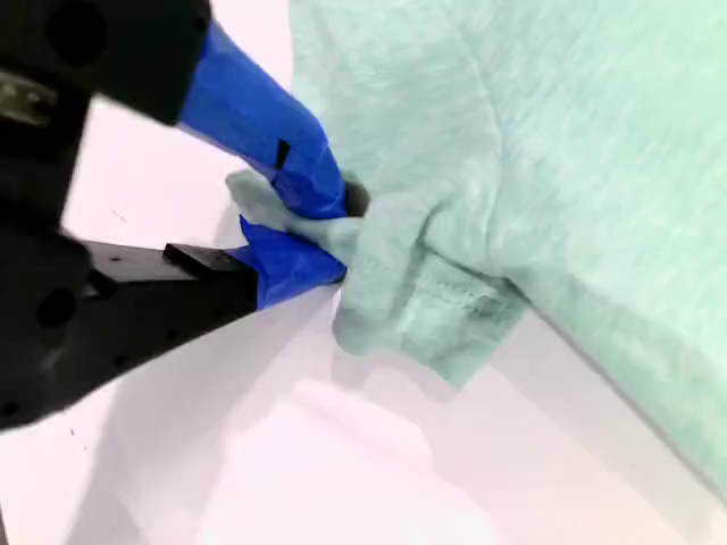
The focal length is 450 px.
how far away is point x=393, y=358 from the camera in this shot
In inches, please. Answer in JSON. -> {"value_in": 5.6}
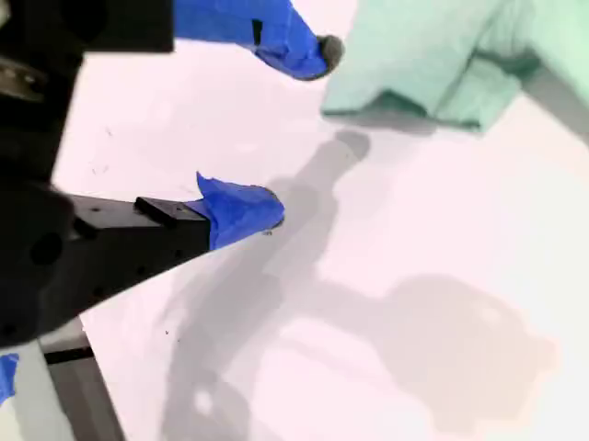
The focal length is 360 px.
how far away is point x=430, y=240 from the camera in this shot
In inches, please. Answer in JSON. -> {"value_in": 5.9}
